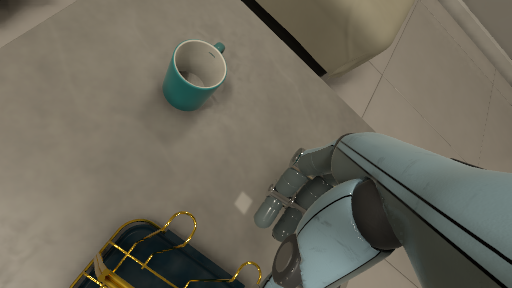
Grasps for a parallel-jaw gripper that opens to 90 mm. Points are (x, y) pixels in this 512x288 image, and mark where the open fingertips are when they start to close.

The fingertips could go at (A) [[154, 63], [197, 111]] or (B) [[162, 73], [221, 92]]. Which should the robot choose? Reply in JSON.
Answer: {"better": "B", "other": "slips"}

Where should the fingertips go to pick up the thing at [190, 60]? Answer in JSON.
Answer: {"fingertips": [[168, 57], [220, 89]]}

